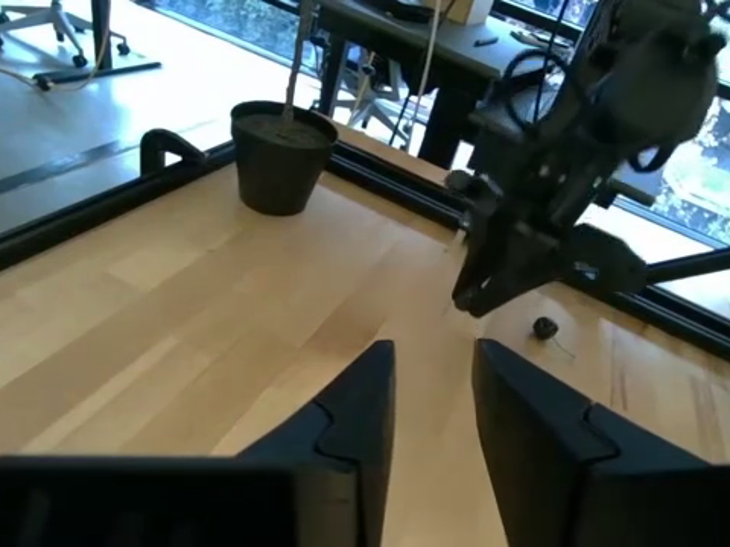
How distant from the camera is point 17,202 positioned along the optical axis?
183.8 centimetres

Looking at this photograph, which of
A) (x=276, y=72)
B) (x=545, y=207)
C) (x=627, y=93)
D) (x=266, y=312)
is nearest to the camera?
(x=627, y=93)

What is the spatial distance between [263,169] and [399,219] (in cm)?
20.2

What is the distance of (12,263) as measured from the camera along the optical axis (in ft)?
1.396

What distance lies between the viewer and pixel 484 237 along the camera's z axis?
0.403 metres

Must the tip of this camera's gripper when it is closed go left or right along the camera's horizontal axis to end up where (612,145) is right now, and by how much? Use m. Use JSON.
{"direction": "right", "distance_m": 0.154}

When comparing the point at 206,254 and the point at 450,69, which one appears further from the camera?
the point at 450,69

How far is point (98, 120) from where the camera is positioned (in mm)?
2461

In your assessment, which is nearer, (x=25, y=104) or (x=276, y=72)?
(x=25, y=104)

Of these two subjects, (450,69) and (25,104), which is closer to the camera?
(450,69)

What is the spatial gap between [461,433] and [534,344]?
0.552 feet

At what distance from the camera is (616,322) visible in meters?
0.602

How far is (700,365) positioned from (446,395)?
36.3cm

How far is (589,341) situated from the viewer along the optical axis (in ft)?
1.833

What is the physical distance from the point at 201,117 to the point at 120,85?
19.78 inches

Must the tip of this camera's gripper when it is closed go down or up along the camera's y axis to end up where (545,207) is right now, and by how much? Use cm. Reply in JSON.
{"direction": "up", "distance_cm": 7.0}

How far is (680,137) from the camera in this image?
0.299m

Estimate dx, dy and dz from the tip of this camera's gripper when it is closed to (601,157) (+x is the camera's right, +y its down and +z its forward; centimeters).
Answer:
(15.5, -10.3, 23.7)

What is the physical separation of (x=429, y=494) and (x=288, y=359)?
0.159 m

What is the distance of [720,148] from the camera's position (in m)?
2.833

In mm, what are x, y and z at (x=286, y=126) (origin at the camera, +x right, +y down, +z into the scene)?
(-89, -168, 568)

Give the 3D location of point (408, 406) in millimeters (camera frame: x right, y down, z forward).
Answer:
(37, 113, 417)

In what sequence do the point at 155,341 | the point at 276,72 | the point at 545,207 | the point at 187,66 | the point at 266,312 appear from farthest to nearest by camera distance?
1. the point at 276,72
2. the point at 187,66
3. the point at 266,312
4. the point at 155,341
5. the point at 545,207

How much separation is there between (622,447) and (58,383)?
386 millimetres

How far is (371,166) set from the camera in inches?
28.88

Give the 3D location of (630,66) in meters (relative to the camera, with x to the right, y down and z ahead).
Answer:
(0.165, -0.129, 0.299)

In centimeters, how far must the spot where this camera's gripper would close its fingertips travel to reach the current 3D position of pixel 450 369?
37.0
